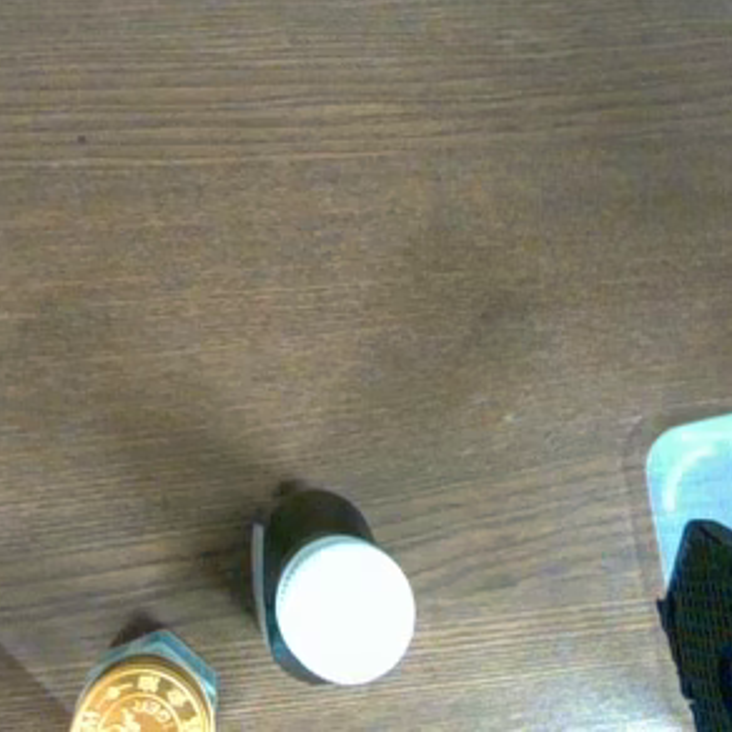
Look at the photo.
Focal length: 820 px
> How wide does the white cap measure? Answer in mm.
About 32 millimetres, judging by the image.
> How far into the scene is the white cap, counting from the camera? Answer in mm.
Looks like 180 millimetres.
